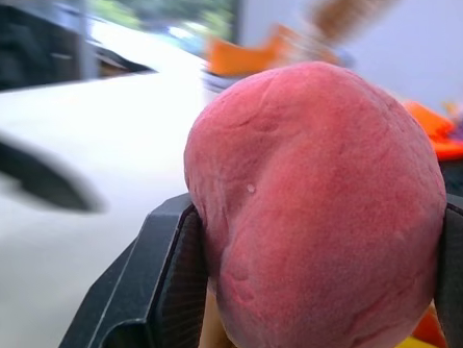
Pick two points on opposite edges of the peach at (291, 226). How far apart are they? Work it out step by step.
Physical span ≈ 5.0 cm
Edge pixels: (205, 248), (443, 189)
Span in the image = √((443 - 205)² + (248 - 189)²) = 245 px
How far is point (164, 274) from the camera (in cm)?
6.7
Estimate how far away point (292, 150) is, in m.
0.077
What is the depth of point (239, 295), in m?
0.077
